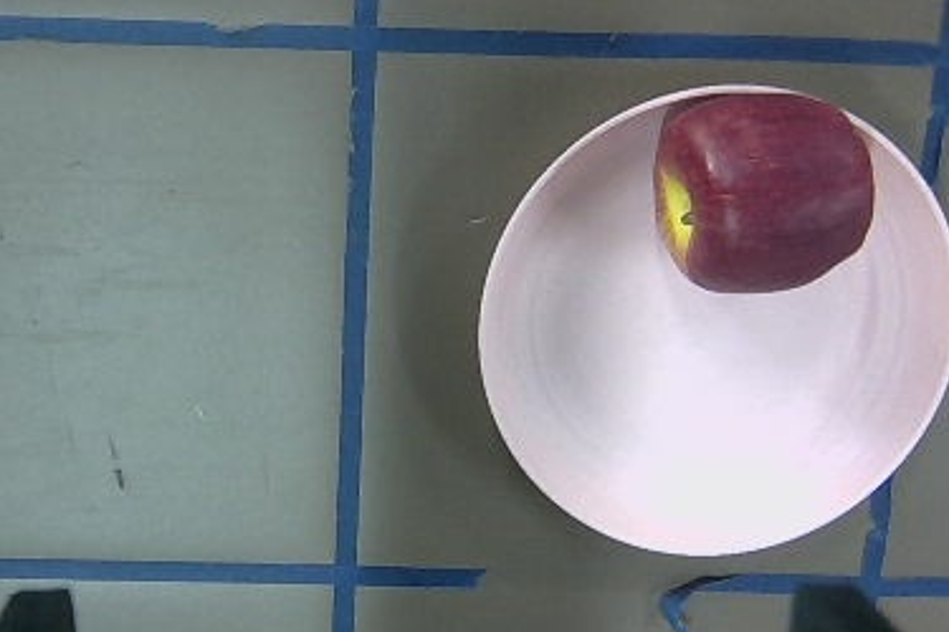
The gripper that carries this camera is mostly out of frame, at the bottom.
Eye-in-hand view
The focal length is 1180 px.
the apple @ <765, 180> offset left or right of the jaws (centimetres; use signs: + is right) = 13.0
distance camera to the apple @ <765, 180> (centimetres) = 41.6
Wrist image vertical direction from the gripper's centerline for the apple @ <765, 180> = up
